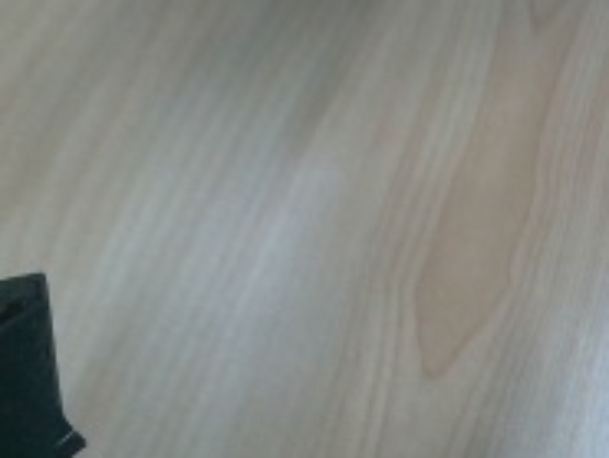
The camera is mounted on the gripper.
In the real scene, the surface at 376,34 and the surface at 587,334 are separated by 12.1 cm, point to point.
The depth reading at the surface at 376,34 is 24.1 cm.
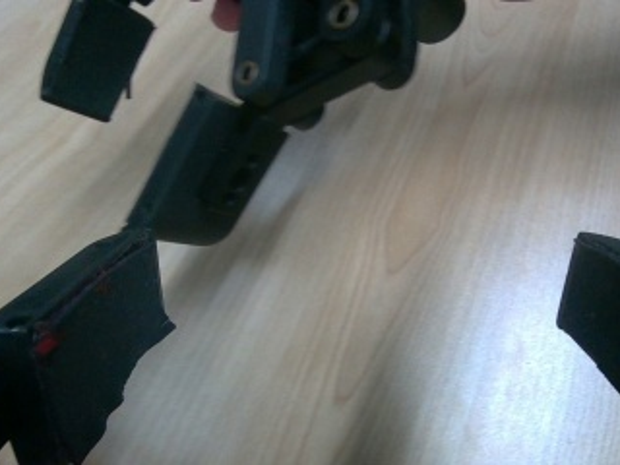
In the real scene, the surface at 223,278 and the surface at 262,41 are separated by 12.5 cm, point to point.
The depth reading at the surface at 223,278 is 19.0 cm.
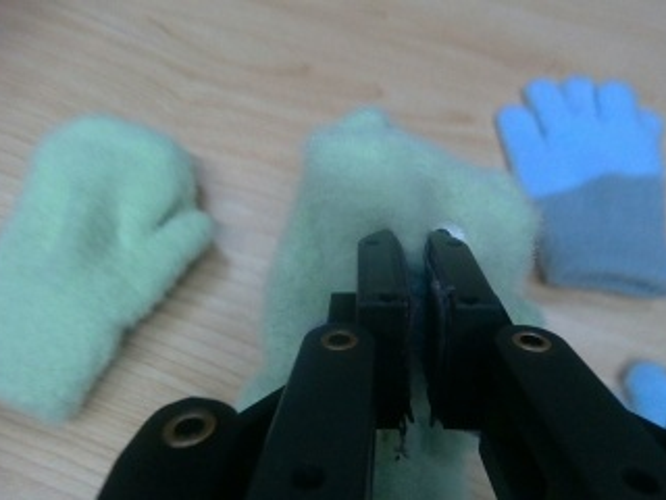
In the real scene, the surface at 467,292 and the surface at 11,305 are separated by 16.0 cm, point to point.
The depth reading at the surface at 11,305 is 16.4 cm.
